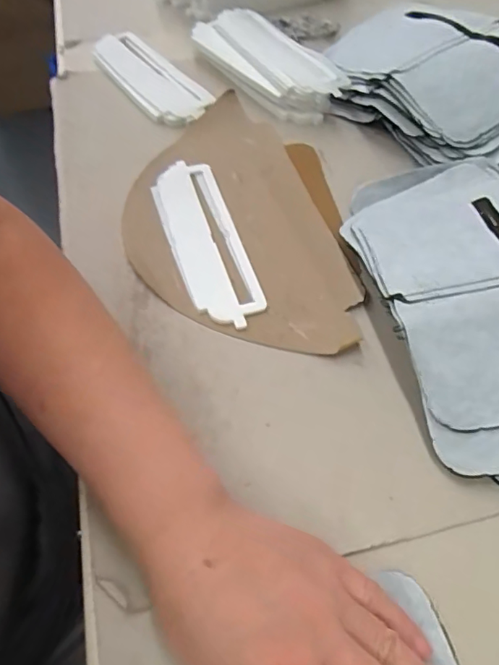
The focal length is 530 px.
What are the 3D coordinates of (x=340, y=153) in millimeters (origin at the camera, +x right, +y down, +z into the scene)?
(86, -168, 500)

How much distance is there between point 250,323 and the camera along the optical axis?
385 millimetres

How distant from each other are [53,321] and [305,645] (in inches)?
8.11

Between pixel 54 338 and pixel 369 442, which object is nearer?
pixel 54 338

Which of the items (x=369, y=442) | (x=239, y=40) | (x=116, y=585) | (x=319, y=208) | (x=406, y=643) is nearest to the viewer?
(x=406, y=643)

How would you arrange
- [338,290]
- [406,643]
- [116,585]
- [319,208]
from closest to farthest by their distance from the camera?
[406,643] → [116,585] → [338,290] → [319,208]

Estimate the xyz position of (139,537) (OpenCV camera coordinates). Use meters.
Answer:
(-0.054, 0.101, 0.262)

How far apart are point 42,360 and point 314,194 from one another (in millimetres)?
279

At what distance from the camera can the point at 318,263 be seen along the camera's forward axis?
420 mm

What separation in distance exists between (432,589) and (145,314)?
256mm

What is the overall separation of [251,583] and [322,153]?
1.269 feet

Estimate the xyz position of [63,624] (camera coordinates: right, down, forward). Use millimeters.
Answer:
(-150, 235, 429)

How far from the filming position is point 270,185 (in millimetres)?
474

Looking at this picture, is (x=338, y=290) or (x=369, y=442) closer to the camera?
(x=369, y=442)

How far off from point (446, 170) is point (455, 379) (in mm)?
201

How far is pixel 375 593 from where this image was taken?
0.878 ft

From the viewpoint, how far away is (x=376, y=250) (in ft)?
1.245

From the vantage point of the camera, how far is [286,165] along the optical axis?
48.2 centimetres

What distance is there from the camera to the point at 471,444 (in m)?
0.311

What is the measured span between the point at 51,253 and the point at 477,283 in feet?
0.898

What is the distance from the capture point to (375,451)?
33.2 centimetres

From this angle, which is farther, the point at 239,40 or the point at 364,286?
the point at 239,40

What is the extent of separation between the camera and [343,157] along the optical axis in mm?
495
